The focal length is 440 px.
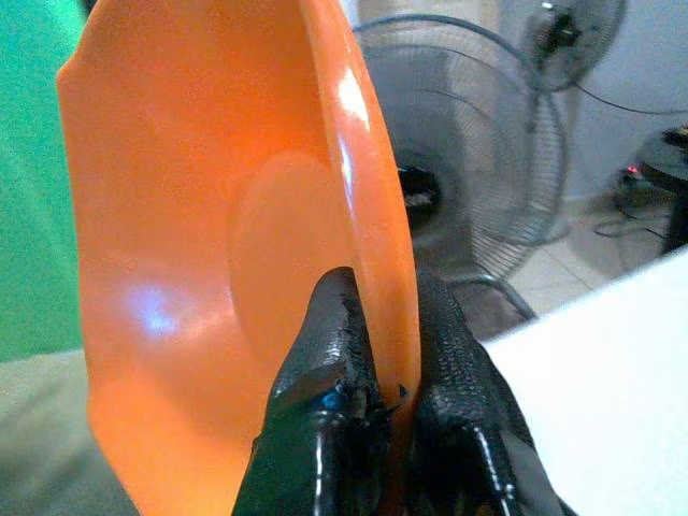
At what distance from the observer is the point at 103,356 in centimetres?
19.5

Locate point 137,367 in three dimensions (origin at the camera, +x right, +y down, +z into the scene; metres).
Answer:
(-0.094, 0.052, 0.196)

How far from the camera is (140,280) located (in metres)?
0.196

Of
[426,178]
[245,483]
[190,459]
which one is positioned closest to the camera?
[245,483]

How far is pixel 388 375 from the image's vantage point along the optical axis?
0.060 metres

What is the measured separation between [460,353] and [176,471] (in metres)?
0.161

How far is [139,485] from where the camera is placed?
6.89 inches

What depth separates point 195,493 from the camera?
172 mm

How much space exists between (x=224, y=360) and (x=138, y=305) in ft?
0.161

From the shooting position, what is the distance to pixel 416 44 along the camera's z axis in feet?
1.825

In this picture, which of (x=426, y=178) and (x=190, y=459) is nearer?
(x=190, y=459)

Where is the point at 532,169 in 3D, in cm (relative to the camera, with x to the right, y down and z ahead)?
(26.5, -11.7, 61.0)

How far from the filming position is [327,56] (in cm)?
6.2

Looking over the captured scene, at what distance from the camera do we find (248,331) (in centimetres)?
18.2

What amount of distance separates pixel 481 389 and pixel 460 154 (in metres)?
0.582

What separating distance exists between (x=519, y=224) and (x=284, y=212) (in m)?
0.577

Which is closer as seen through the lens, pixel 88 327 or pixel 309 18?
pixel 309 18

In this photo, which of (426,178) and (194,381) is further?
(426,178)

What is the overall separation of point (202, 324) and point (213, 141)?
0.263 feet

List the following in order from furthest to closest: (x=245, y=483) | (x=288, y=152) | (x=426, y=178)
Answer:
(x=426, y=178)
(x=288, y=152)
(x=245, y=483)

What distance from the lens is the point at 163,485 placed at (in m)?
0.175

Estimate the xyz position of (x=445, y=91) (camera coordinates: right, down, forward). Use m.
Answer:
(0.134, -0.211, 0.570)

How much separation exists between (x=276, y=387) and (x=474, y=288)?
70.4 centimetres
